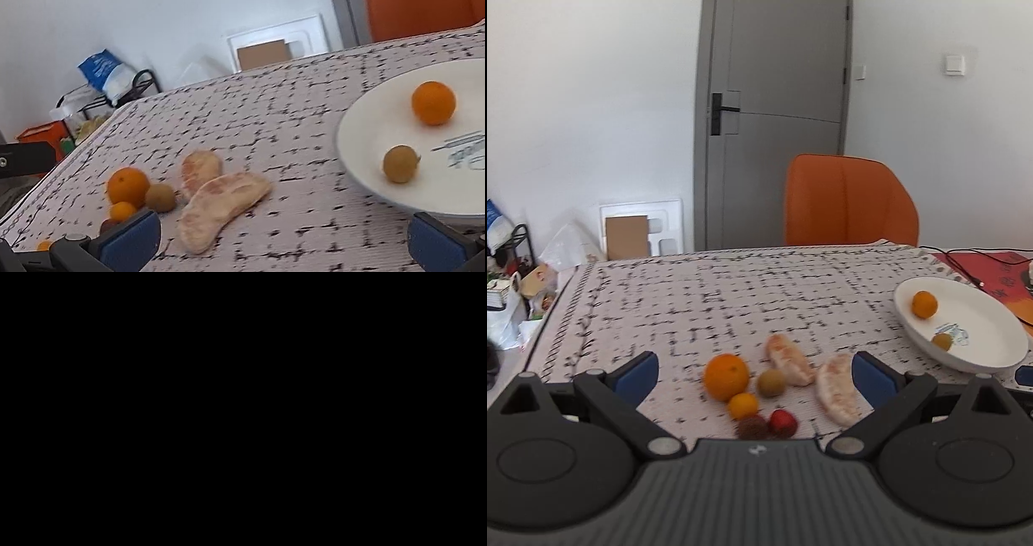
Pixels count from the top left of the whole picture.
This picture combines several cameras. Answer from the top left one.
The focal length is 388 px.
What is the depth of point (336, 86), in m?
0.448
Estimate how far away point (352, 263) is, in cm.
21.9
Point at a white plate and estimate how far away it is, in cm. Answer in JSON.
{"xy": [478, 215], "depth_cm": 17.4}
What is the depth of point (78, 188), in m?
0.406
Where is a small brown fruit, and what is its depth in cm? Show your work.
Location: (400, 163)
Edges: (395, 184), (405, 145)
Size in pixels = √((405 - 395)² + (184 - 145)²) = 40 px
Actual size ≈ 2.8 cm
Depth = focal length · actual size / size in pixels = 388 · 2.8 / 40 = 27.2 cm
